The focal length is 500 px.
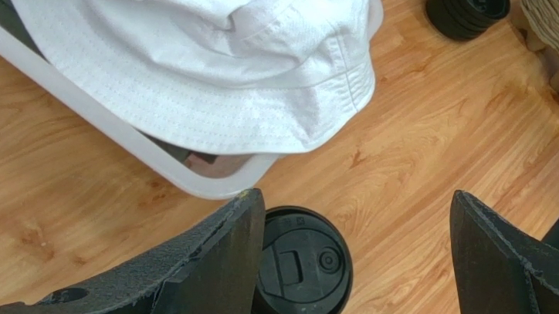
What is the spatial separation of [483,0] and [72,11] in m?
0.478

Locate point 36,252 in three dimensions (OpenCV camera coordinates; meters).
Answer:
(-0.169, 0.067, 0.386)

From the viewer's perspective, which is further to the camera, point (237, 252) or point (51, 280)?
point (51, 280)

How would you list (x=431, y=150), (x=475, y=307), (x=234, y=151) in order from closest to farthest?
(x=475, y=307) → (x=234, y=151) → (x=431, y=150)

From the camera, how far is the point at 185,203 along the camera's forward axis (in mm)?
434

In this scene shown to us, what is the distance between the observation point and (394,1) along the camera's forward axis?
61.4 cm

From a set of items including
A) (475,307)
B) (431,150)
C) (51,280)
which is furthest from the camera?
(431,150)

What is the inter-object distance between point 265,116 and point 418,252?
237 millimetres

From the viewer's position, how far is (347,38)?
320mm

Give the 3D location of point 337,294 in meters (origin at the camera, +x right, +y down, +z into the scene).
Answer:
(0.039, 0.092, 0.336)

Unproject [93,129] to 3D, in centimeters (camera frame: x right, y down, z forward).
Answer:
(-14.7, -2.3, 43.1)

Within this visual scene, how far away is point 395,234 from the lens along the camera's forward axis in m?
0.491

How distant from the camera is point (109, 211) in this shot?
41.2cm

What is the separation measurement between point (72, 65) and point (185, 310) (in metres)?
0.301

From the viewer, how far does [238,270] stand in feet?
0.393

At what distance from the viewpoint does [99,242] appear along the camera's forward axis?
15.81 inches

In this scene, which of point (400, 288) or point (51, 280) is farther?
point (400, 288)

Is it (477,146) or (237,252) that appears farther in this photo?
(477,146)

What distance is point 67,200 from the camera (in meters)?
0.405

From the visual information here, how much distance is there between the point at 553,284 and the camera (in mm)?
75

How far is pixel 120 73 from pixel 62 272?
0.150 meters

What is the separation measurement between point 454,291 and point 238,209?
42.5 cm

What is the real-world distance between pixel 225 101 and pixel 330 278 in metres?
0.141
